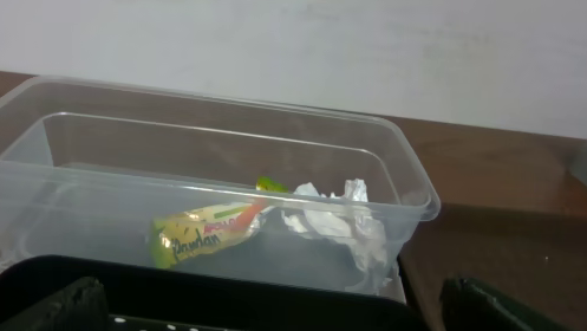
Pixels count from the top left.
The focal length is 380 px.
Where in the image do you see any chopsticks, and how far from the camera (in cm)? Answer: Chopsticks not found.
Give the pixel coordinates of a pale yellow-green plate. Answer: Not found.
